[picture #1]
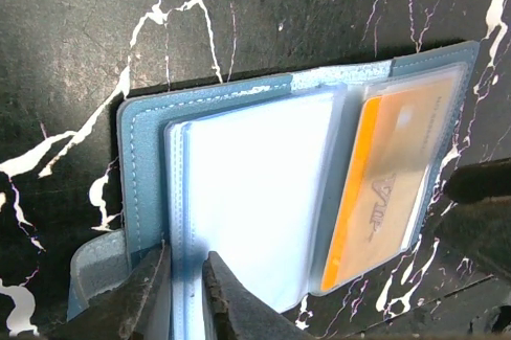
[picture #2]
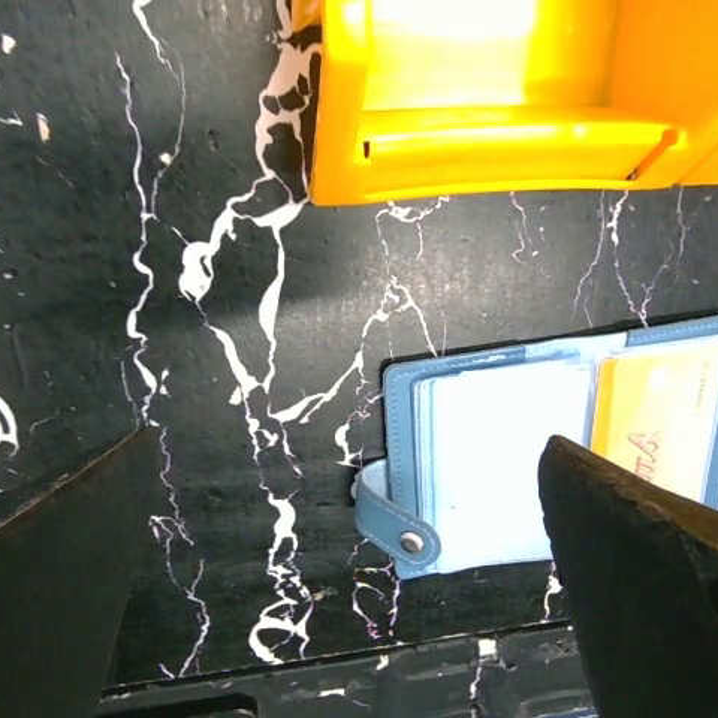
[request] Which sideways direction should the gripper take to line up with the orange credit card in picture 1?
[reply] right
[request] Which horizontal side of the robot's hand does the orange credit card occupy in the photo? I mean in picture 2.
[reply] right
